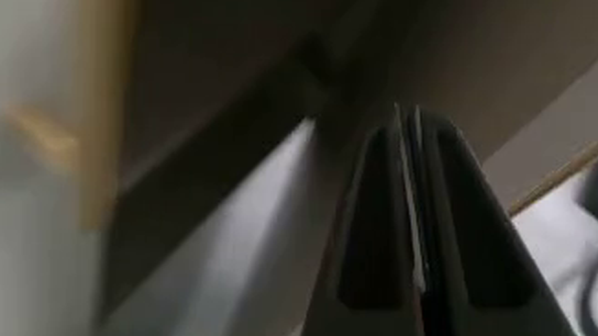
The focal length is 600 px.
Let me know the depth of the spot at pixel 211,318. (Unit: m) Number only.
0.759
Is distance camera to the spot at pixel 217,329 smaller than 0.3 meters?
No
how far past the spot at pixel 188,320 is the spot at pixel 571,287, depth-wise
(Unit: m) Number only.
0.191
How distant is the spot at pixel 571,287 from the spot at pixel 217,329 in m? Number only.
0.574
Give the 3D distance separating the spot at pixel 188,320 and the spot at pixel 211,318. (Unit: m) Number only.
0.029
